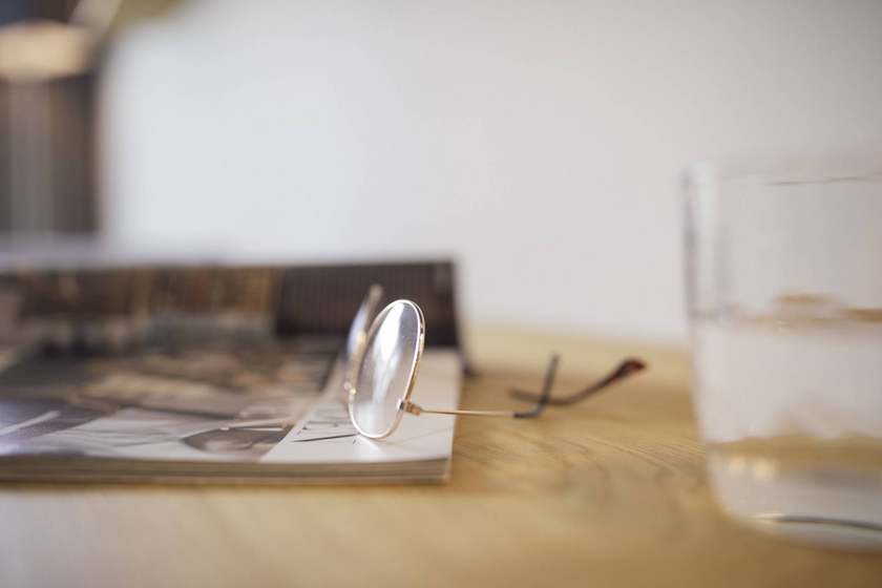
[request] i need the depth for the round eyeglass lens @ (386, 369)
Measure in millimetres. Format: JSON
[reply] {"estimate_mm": 234}
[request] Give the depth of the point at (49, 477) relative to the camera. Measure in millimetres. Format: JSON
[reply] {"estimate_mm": 196}
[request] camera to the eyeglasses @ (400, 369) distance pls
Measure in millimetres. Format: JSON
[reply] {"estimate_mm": 228}
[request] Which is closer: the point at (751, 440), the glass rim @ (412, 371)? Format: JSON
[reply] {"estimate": "point at (751, 440)"}
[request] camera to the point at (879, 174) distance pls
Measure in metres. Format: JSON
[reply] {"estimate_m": 0.165}
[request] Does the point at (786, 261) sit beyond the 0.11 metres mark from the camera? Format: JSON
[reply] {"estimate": true}
